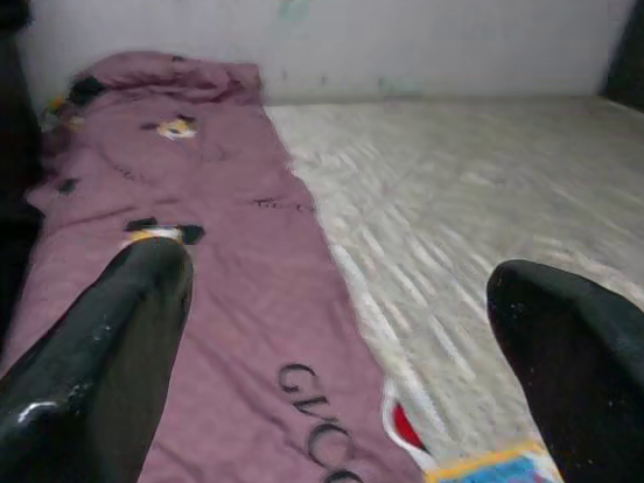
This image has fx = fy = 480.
<question>Between the spot at pixel <397, 197> and the spot at pixel <579, 294>, which is nearer the lens? Answer in JSON.</question>
<answer>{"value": "spot at pixel <579, 294>"}</answer>
<question>What's the camera depth reading for the spot at pixel <315, 224>, in inches? Answer in JSON.</question>
<answer>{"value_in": 31.1}</answer>
<question>distance camera the spot at pixel <492, 183>
Report lengths in inches. Answer in JSON.</question>
<answer>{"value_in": 39.8}</answer>
<question>If I drew a straight line from the spot at pixel <518, 300> to the spot at pixel <333, 396>, how long would it be, in inches? Answer in JSON.</question>
<answer>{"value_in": 16.4}</answer>
